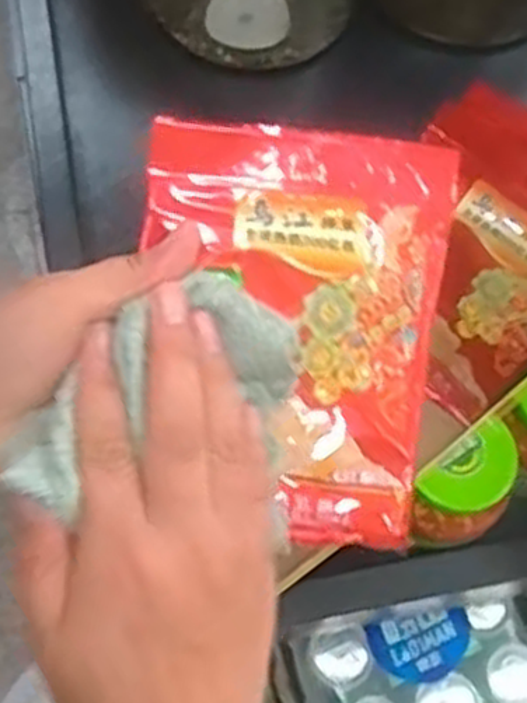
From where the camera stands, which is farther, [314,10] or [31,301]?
[314,10]

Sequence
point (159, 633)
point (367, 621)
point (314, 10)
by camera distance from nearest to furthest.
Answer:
point (159, 633) → point (314, 10) → point (367, 621)

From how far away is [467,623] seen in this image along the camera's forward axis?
2.935 ft

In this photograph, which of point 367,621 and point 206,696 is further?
point 367,621

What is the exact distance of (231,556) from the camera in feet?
1.168

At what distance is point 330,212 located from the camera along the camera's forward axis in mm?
378

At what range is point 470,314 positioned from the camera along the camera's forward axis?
1.738ft

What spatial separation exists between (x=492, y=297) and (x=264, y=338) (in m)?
0.203

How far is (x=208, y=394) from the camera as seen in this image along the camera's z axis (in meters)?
0.350

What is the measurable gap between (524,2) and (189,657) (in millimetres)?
609

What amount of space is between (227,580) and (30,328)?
0.366 ft

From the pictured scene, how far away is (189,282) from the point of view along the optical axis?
361mm

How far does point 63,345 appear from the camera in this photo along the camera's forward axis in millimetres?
356

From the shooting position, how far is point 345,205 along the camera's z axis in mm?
379

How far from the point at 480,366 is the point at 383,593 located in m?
0.159

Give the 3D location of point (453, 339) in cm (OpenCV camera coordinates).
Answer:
(10.1, -0.8, 54.4)

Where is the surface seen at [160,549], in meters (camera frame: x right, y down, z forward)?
(-0.035, 0.065, 0.343)

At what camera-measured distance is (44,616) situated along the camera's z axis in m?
0.348

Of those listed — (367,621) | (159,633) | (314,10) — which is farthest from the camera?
(367,621)

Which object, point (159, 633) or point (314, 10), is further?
point (314, 10)

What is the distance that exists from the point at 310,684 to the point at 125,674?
0.570 metres

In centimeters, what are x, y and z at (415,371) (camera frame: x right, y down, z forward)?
(5.8, 0.7, 39.4)

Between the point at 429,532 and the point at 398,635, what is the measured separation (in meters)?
0.327
